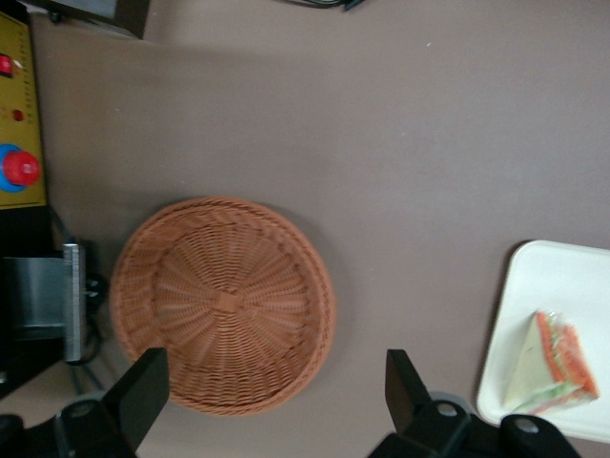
pixel of the tray: [561, 278]
front-most of pixel [471, 406], the sandwich: the sandwich
the basket at [225, 304] camera depth: 20 inches
